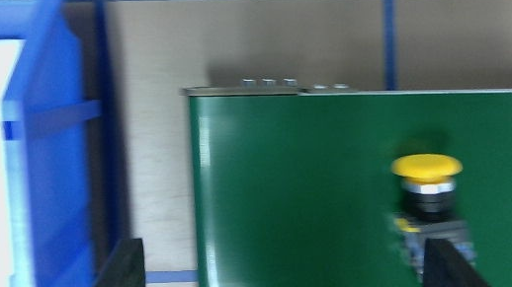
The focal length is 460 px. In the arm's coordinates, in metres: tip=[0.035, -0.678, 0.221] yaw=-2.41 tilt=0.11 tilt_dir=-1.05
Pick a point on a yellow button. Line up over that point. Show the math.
Yellow button: pixel (420, 168)
Going straight down, the gripper lands at: (267, 164)
Error right in the picture ~ 0.104 m
Error up in the picture ~ -0.004 m
Picture right, in the arm's axes = (cos(yaw), sin(yaw)) = (cos(-2.41), sin(-2.41)) = (-0.744, -0.668)
Picture up, in the arm's axes = (-sin(yaw), cos(yaw)) = (0.668, -0.744)
Move = error right * picture right + error up * picture up = 0.104 * (-0.744, -0.668) + (-0.004) * (0.668, -0.744) = (-0.080, -0.066) m
New position = tip + move = (0.035, -0.678) + (-0.080, -0.066) = (-0.045, -0.744) m
Distance to move = sqrt((-0.080)**2 + (-0.066)**2) = 0.104 m
Lined up already (within 0.02 m)? 0.104 >= 0.02, so no
